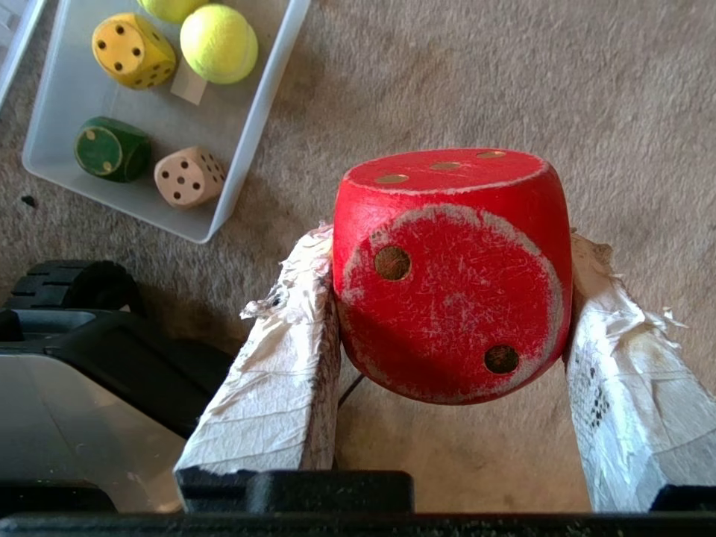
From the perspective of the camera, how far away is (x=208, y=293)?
1.884 feet

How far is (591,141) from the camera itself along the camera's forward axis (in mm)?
483

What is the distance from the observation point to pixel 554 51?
1.530 feet

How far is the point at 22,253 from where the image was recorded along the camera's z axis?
0.586 m

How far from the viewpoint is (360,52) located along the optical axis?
1.611ft

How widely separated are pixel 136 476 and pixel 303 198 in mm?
304

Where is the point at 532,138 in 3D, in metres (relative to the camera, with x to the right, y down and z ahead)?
(0.183, -0.136, 0.489)

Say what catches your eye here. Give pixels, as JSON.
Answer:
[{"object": "red die", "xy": [452, 271]}]

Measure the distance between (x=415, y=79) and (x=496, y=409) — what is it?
1.300 feet

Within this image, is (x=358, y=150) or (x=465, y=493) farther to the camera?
(x=465, y=493)

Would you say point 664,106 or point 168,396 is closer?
point 168,396

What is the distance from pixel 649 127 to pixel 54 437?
1.899ft

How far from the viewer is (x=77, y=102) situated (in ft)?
1.627

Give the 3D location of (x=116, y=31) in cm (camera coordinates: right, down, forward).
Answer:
(-21.6, -21.4, 45.9)

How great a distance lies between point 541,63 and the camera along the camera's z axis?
1.544 ft

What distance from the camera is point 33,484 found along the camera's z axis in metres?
0.348

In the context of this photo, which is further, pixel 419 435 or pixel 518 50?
pixel 419 435

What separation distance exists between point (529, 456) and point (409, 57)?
494 mm
